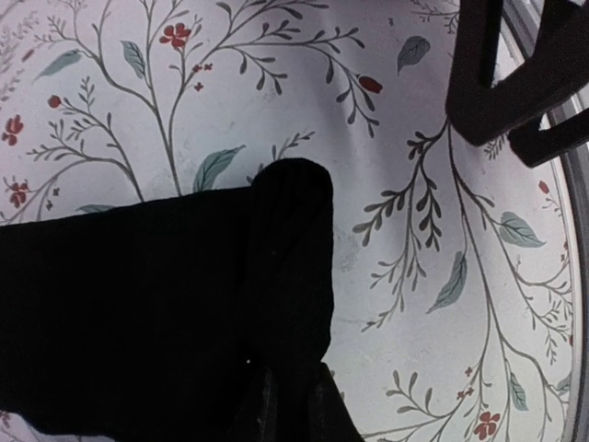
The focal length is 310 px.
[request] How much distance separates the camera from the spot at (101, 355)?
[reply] 3.4 in
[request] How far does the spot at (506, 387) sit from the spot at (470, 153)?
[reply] 4.4 in
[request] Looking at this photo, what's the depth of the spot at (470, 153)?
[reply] 4.9 in
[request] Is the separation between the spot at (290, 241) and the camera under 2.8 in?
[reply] no
